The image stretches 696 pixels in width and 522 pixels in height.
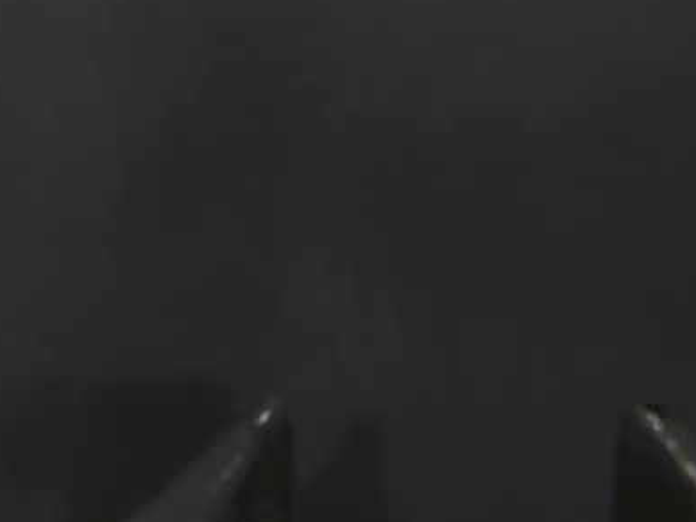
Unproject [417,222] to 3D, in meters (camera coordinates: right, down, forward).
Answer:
(0.022, -0.012, 0.275)

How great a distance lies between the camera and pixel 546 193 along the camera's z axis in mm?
277

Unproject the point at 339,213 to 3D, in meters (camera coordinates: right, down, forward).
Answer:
(-0.003, -0.015, 0.278)

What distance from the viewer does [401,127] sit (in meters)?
0.290

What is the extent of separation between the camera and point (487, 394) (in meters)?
0.252

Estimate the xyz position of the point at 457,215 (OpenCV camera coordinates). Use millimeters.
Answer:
(34, -14, 276)

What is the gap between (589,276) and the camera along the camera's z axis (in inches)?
10.43

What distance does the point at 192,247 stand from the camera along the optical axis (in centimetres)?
27.6

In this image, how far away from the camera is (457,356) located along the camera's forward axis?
0.843 feet

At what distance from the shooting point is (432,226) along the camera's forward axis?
275 millimetres

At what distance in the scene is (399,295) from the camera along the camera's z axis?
26.6 cm

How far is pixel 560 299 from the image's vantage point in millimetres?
262
